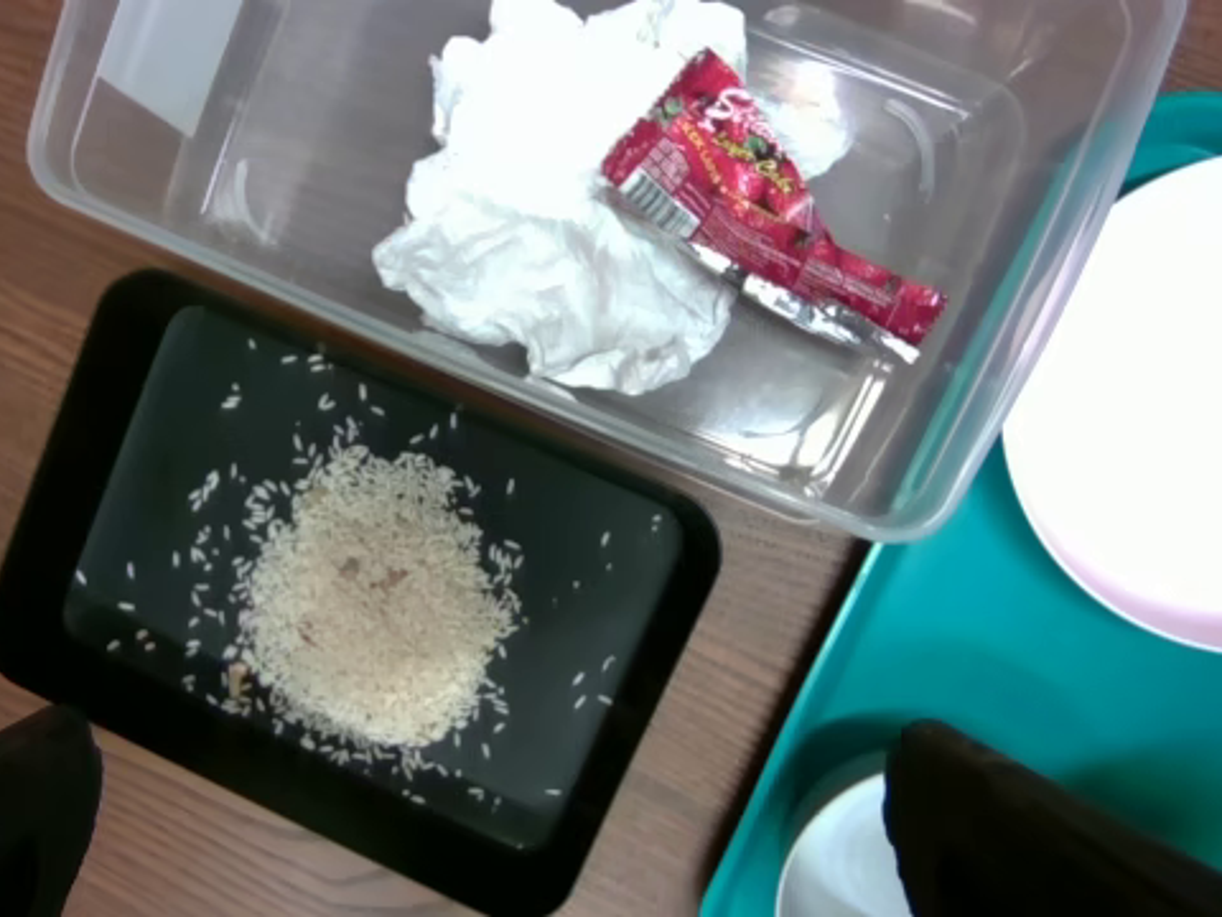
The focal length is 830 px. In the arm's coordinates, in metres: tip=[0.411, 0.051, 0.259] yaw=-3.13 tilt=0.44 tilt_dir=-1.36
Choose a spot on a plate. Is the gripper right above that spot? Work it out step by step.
Plate: at (1159, 421)
Going straight down, the gripper lands at: (554, 526)
Gap right in the image ≈ 0.240 m
Gap up in the image ≈ 0.045 m
Image right, in the arm's axes = (cos(yaw), sin(yaw)) = (cos(-3.13), sin(-3.13)) = (-1.000, -0.012)
Image up, in the arm's axes = (-sin(yaw), cos(yaw)) = (0.012, -1.000)
Move = gap right × image right + gap up × image up = 0.240 × (-1.000, -0.012) + 0.045 × (0.012, -1.000) = (-0.239, -0.048) m
Goal = tip + move = (0.411, 0.051) + (-0.239, -0.048) = (0.172, 0.003) m
Distance to move = √((-0.239)² + (-0.048)²) = 0.244 m
Lined up (within 0.02 m)? 0.244 ≥ 0.02, so no
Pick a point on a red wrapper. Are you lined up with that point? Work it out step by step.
Red wrapper: at (701, 169)
Going straight down, the gripper lands at: (554, 526)
Gap right in the image ≈ 0.056 m
Gap up in the image ≈ 0.139 m
Image right, in the arm's axes = (cos(yaw), sin(yaw)) = (cos(-3.13), sin(-3.13)) = (-1.000, -0.012)
Image up, in the arm's axes = (-sin(yaw), cos(yaw)) = (0.012, -1.000)
Move = gap right × image right + gap up × image up = 0.056 × (-1.000, -0.012) + 0.139 × (0.012, -1.000) = (-0.054, -0.140) m
Goal = tip + move = (0.411, 0.051) + (-0.054, -0.140) = (0.357, -0.089) m
Distance to move = √((-0.054)² + (-0.140)²) = 0.150 m
Lined up (within 0.02 m)? 0.150 ≥ 0.02, so no
